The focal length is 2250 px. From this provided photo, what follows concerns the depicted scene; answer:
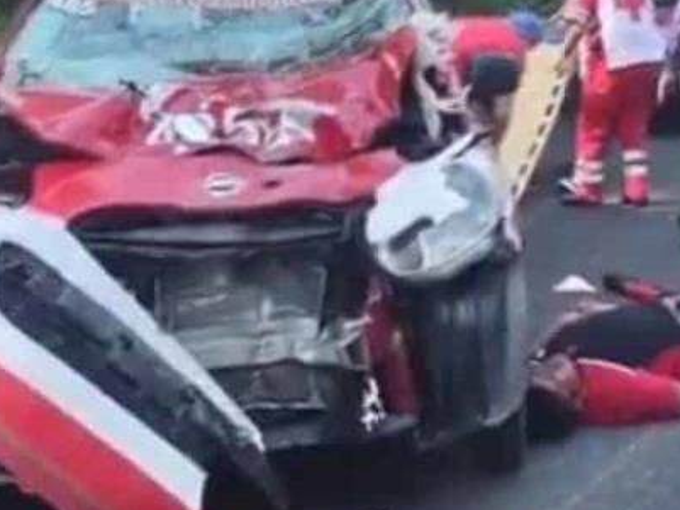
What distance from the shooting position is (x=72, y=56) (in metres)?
7.86

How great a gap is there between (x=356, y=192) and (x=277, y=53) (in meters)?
1.37

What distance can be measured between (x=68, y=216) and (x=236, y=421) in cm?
92

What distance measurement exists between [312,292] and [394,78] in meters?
1.37

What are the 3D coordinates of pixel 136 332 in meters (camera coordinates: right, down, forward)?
(-0.54, 0.21, 5.98)

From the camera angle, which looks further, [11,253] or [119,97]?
[119,97]

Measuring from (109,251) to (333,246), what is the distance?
640 mm

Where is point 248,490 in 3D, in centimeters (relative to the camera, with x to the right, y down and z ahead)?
(-29, 74, 709)

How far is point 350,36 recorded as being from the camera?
26.5ft

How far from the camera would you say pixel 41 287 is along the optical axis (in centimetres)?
593

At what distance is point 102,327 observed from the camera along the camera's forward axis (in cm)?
594

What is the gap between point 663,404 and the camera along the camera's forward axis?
761cm

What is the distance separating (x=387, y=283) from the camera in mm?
6378

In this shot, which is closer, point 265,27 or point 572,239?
point 265,27

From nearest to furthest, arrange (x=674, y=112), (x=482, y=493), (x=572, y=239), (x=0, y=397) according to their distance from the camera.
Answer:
1. (x=0, y=397)
2. (x=482, y=493)
3. (x=572, y=239)
4. (x=674, y=112)

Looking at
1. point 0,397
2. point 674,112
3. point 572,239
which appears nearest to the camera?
point 0,397

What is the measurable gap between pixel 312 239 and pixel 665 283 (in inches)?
170

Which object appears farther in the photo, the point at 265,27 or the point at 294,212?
the point at 265,27

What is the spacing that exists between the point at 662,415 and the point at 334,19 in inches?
73.2

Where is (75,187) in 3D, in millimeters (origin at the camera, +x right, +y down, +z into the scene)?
(-783, -201, 6692)

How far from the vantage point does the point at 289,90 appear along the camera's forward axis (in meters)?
7.36

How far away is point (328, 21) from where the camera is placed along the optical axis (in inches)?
319

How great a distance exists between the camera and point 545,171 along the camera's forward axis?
14726 millimetres
